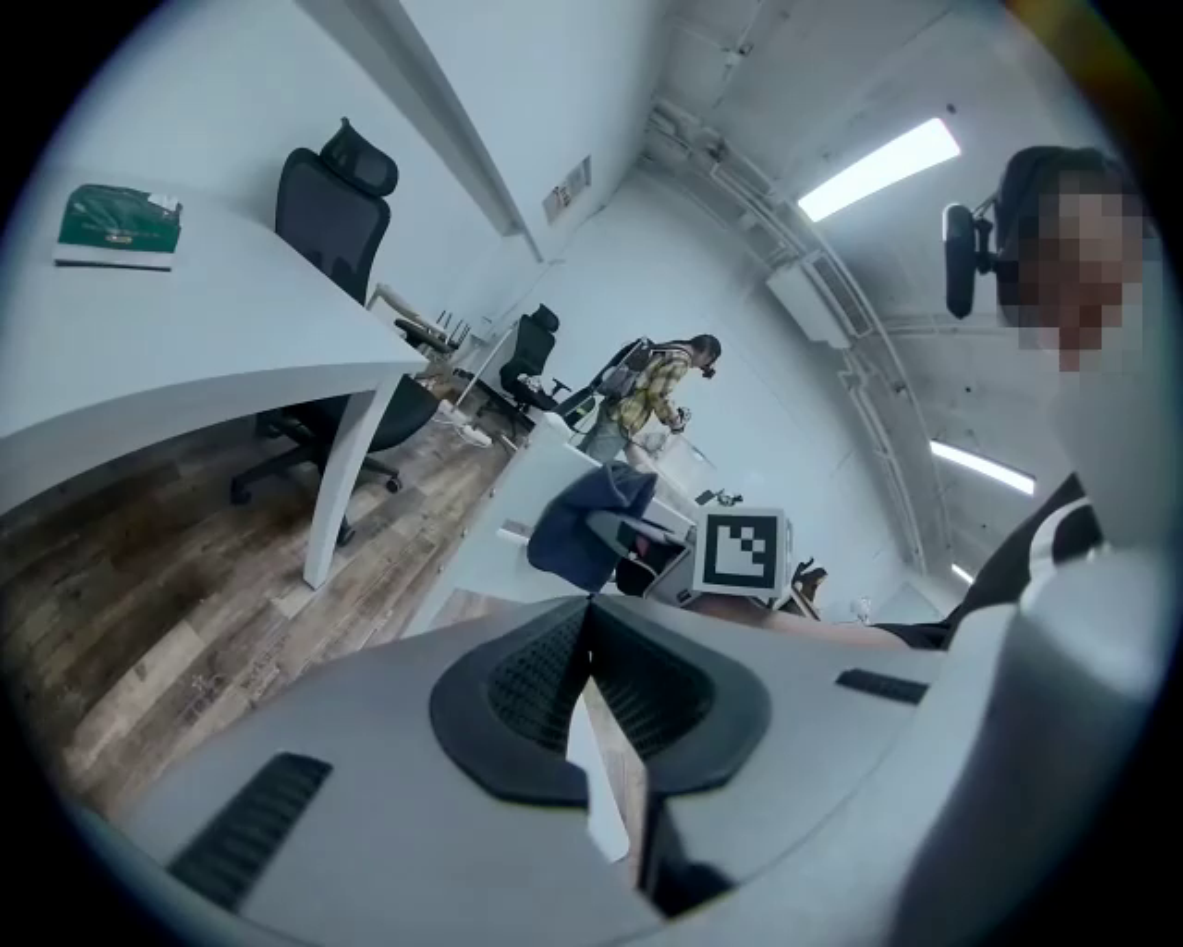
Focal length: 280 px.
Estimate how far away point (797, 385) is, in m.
2.620
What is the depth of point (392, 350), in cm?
35.6
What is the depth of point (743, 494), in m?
3.011
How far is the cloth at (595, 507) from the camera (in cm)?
30.9
